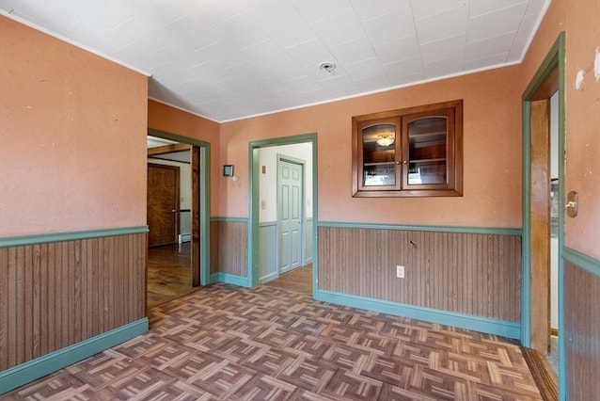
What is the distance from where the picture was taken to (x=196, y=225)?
393 cm

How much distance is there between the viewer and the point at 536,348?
2193 millimetres

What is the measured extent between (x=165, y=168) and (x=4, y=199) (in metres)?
5.96

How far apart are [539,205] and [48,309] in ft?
12.7

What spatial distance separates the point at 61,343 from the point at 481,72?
165 inches

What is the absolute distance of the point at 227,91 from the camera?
120 inches

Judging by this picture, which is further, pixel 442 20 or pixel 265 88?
pixel 265 88

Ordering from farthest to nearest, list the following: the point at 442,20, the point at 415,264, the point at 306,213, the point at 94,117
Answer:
1. the point at 306,213
2. the point at 415,264
3. the point at 94,117
4. the point at 442,20

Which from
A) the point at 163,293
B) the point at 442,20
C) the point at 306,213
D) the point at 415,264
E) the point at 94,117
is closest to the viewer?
the point at 442,20

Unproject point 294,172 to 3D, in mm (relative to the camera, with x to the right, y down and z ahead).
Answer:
(-95, -510, 4962)

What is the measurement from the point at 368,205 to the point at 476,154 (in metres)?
1.15

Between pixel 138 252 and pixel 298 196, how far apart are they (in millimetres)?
3013

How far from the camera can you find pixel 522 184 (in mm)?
2324

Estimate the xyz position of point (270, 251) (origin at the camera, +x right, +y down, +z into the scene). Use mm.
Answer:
(-475, 823, 4311)

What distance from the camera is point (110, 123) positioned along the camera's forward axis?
231 centimetres

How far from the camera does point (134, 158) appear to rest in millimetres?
2474

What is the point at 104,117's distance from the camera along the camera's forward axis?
227cm

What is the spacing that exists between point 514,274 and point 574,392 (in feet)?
4.40

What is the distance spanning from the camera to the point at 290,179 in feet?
15.8

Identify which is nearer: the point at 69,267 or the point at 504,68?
the point at 69,267

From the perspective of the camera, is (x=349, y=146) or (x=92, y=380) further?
(x=349, y=146)

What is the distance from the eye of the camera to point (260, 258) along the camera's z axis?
13.3 ft

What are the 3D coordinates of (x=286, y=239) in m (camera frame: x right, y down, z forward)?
(-0.24, 0.68, 4.70)
